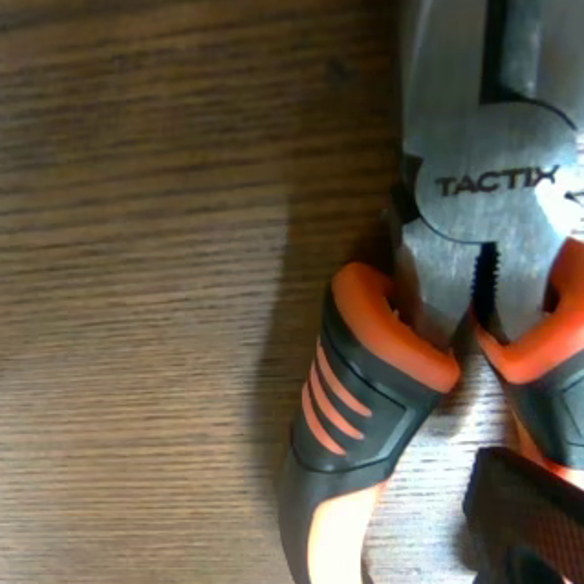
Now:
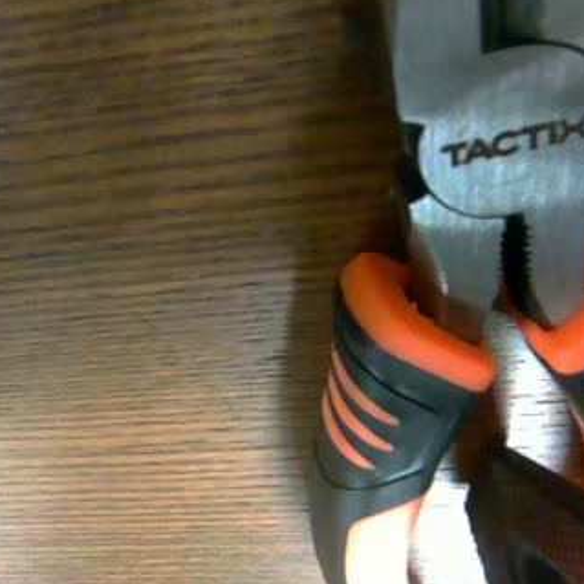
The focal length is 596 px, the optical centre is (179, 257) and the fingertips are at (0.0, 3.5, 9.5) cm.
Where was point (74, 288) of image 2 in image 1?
[91, 297]
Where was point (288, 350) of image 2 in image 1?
[282, 353]
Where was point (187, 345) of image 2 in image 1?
[192, 348]
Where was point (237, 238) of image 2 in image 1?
[236, 254]
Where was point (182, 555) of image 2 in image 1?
[186, 540]
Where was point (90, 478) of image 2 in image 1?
[103, 468]
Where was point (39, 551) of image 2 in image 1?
[54, 536]
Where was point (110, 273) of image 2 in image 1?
[124, 284]
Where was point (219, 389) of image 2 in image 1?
[220, 387]
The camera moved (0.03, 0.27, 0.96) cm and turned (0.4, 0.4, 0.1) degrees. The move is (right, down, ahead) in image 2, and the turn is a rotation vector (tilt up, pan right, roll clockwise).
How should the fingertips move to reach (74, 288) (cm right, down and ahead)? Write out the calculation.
Same point in image 1: (91, 297)
Lens distortion: small
Corrected for the turn = (91, 297) rotated by (-0.4, -0.4, -0.1) degrees = (87, 301)
Disparity in x = 87 - 74 = 13 px
Pixels from centre = 87 - 179 = -92 px
Depth = (focal length * move right - pixels from centre * move ahead) / disparity = (596 * 0.03 - (-92) * 0.96) / 13 = (17.88 - (-88.32)) / 13 = 106.2 / 13 = 8.2 cm
Right of the camera = (x - centre x) * depth / focal length = (74 - 179) * 8.2 / 596 = -1.4 cm
Down from the camera = (y - centre y) * depth / focal length = (288 - 257) * 8.2 / 596 = 0.4 cm
Offset = (right, down, depth) - fingertips = (-1.4, 0.4, 8.2) - (0.0, 3.5, 9.5) = (-1.4, -3.1, -1.3) cm
Would closing now pinch that exact spot? no
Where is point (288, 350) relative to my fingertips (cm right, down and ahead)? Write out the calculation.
Same point in image 1: (282, 353)
Lens distortion: small, but there's too little parallax to triangulate reliably
Depth by eye ~ 8.6 cm
Right of the camera = (x - centre x) * depth / focal length = (288 - 179) * 8.6 / 596 = 1.6 cm
Down from the camera = (y - centre y) * depth / focal length = (350 - 257) * 8.6 / 596 = 1.3 cm
Offset = (right, down, depth) - fingertips = (1.6, 1.3, 8.6) - (0.0, 3.5, 9.5) = (1.6, -2.2, -0.9) cm
Would closing now pinch that exact spot? no
